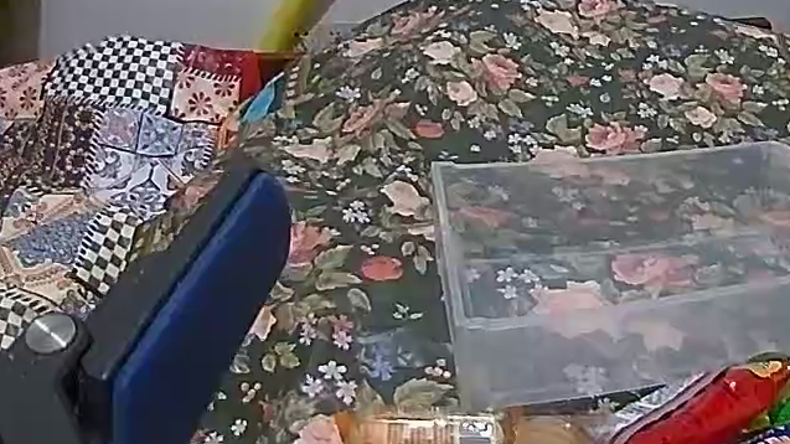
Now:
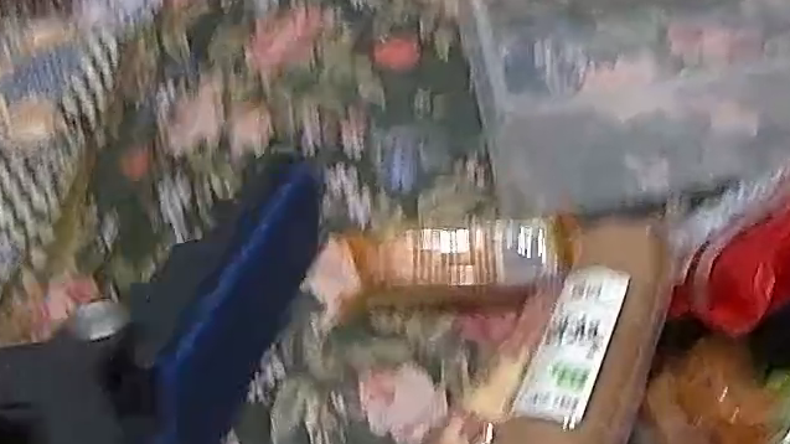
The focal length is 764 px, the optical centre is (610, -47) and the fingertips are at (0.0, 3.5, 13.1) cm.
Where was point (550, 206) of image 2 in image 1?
[500, 403]
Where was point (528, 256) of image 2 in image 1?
[480, 438]
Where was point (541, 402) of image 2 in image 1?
out of view
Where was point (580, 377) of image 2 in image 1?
out of view
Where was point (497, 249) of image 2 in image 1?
[455, 433]
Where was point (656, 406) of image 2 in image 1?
out of view
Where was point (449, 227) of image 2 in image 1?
[417, 415]
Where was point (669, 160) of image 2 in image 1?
[604, 370]
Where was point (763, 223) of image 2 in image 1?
[663, 421]
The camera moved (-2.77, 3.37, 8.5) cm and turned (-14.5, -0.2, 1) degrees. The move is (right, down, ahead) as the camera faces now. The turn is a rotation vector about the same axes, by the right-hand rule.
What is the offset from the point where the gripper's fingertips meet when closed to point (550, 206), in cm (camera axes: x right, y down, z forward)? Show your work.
Same point in image 1: (500, 403)
Lens distortion: too large to triangulate
Depth ~ 32.9 cm
Right of the camera ~ -2.7 cm
Down from the camera ~ 11.4 cm
Offset = (right, down, depth) - fingertips = (-2.7, 11.4, 32.9) - (0.0, 3.5, 13.1) = (-2.7, 7.9, 19.8) cm
If I closed now, would that point be between the fingertips? no
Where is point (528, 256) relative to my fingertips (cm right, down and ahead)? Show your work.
Same point in image 1: (480, 438)
Lens distortion: too large to triangulate
Depth ~ 29.2 cm
Right of the camera ~ -3.3 cm
Down from the camera ~ 12.3 cm
Offset = (right, down, depth) - fingertips = (-3.3, 12.3, 29.2) - (0.0, 3.5, 13.1) = (-3.3, 8.8, 16.1) cm
If I closed now, would that point be between the fingertips? no
